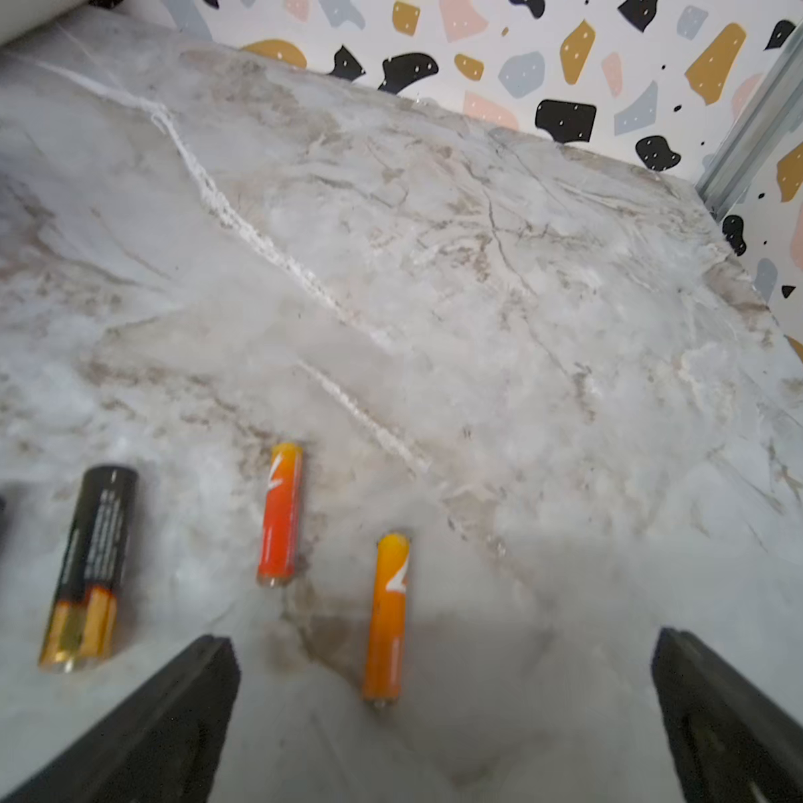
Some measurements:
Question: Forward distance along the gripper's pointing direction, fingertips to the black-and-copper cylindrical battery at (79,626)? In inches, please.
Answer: 0.5

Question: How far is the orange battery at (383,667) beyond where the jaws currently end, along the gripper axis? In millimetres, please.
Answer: 19

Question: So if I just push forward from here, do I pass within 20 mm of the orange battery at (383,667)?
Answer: No.

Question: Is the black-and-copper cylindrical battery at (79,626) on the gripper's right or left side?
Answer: left

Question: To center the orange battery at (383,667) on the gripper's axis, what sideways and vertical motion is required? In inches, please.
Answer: 0.7 to the left, then 1.2 down

